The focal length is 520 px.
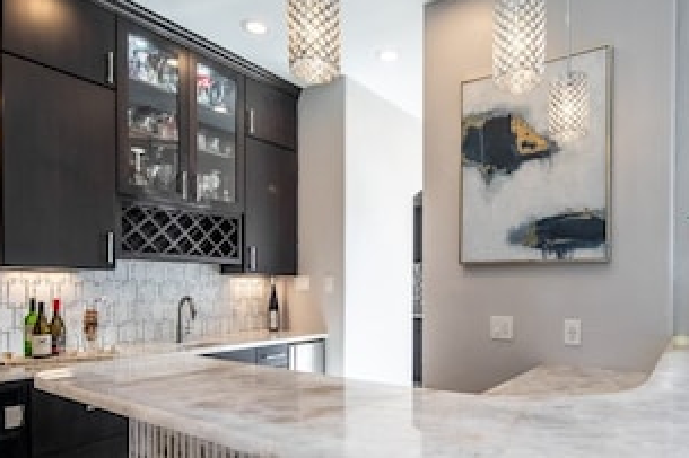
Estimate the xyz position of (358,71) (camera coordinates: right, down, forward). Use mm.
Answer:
(139, -1090, 3917)

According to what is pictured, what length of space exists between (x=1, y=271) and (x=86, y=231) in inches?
17.0

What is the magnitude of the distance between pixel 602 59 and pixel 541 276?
3.29 feet

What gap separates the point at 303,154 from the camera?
14.2 ft

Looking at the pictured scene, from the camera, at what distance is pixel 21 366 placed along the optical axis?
2.52 m

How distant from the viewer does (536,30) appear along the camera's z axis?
5.66 feet

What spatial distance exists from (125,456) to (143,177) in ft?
5.11

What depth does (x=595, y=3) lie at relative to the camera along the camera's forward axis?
7.82 feet

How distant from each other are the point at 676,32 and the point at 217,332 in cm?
335

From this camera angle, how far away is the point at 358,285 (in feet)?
13.5

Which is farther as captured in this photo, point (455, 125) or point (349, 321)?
point (349, 321)

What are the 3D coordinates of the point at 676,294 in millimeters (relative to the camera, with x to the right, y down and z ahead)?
(1442, 287, 2087)

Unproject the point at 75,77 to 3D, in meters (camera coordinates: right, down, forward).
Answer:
(-1.31, -0.73, 2.93)

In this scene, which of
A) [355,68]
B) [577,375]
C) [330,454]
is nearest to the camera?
[330,454]

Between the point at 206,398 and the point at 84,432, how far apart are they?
1.90 m

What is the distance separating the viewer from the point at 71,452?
2507 millimetres

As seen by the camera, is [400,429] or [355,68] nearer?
[400,429]

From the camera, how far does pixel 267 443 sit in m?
0.77

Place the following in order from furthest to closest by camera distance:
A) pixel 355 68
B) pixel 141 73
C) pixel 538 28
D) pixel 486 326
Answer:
pixel 355 68, pixel 141 73, pixel 486 326, pixel 538 28

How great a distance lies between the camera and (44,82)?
2.81m

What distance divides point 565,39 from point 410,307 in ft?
8.99

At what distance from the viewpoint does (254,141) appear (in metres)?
3.98

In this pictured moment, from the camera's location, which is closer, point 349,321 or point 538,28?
point 538,28
